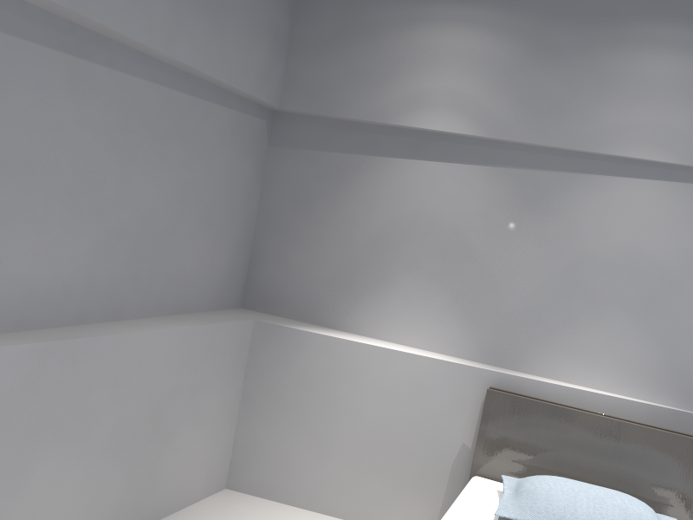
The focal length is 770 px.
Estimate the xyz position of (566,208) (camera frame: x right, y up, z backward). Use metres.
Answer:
(1.06, 0.25, -3.68)

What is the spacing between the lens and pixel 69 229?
2882 millimetres

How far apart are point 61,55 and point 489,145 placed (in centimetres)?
204

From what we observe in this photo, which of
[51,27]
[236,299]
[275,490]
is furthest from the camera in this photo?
[236,299]

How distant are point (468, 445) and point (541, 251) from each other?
3.29 ft

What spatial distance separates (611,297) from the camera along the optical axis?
360 cm

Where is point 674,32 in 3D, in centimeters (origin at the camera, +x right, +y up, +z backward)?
(148, 103, -347)

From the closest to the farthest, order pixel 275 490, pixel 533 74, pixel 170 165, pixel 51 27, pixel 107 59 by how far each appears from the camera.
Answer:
pixel 51 27 < pixel 107 59 < pixel 170 165 < pixel 533 74 < pixel 275 490

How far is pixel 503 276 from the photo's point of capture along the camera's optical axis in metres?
3.78

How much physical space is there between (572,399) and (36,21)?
272 cm

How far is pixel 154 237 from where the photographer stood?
3394 millimetres

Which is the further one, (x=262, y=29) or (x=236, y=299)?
(x=236, y=299)

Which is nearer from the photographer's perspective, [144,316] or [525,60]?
[144,316]

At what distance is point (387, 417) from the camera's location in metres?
3.78

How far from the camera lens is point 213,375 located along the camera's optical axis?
3.68 metres

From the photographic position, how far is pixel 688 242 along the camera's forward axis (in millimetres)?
3488

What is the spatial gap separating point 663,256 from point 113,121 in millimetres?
2478

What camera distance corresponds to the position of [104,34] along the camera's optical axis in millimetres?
2841

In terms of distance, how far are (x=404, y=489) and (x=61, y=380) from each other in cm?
180

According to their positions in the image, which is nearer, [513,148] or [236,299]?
[513,148]

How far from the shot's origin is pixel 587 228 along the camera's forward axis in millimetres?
3642

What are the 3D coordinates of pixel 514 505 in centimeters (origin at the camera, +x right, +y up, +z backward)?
(67, -98, -303)

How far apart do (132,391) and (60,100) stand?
3.84 feet
